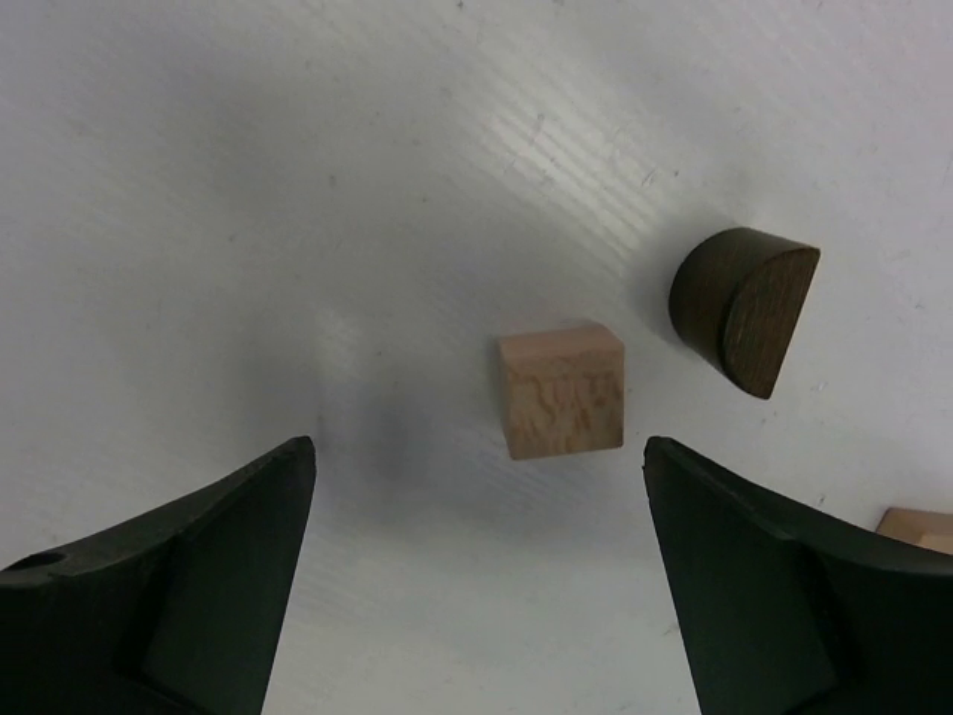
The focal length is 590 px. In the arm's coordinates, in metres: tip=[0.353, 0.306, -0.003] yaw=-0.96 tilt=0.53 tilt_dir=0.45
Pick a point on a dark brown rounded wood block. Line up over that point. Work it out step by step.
Dark brown rounded wood block: pixel (739, 289)
Going straight down, the gripper lands at: (479, 418)
Error right in the image ≈ 0.052 m
Error up in the image ≈ 0.042 m
Image right, in the arm's axes = (cos(yaw), sin(yaw)) = (cos(-0.96), sin(-0.96)) = (0.574, -0.819)
Image up, in the arm's axes = (-sin(yaw), cos(yaw)) = (0.819, 0.574)
Move = error right × image right + error up × image up = 0.052 × (0.574, -0.819) + 0.042 × (0.819, 0.574) = (0.064, -0.018) m
New position = tip + move = (0.353, 0.306) + (0.064, -0.018) = (0.417, 0.288) m
Distance to move = √(0.064² + (-0.018)²) = 0.066 m
Lined up before the move (within 0.02 m)? 0.066 ≥ 0.02, so no
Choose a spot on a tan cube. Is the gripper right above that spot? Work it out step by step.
Tan cube: pixel (563, 379)
Going straight down, the gripper lands at: (479, 418)
Error right in the image ≈ 0.019 m
Error up in the image ≈ 0.017 m
Image right, in the arm's axes = (cos(yaw), sin(yaw)) = (cos(-0.96), sin(-0.96)) = (0.574, -0.819)
Image up, in the arm's axes = (-sin(yaw), cos(yaw)) = (0.819, 0.574)
Move = error right × image right + error up × image up = 0.019 × (0.574, -0.819) + 0.017 × (0.819, 0.574) = (0.025, -0.006) m
New position = tip + move = (0.353, 0.306) + (0.025, -0.006) = (0.378, 0.300) m
Distance to move = √(0.025² + (-0.006)²) = 0.026 m
Lined up (within 0.02 m)? 0.026 ≥ 0.02, so no
